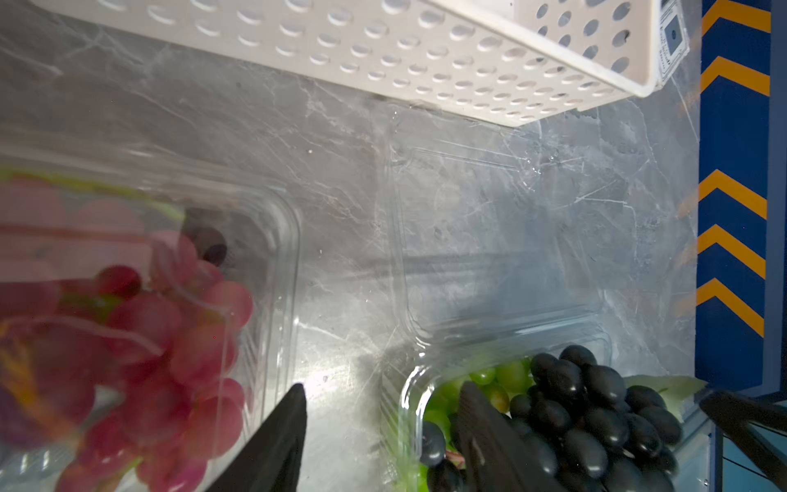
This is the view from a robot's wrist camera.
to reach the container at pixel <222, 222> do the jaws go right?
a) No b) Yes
a)
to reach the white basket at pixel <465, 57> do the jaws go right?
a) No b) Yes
b)
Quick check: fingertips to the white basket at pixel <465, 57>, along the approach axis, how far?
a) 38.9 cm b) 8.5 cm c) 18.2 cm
b)
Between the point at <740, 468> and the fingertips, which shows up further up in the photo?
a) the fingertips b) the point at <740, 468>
a)
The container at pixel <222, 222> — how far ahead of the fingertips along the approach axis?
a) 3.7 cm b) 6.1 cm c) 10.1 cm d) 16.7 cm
b)
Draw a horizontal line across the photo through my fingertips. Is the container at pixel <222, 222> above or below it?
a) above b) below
a)
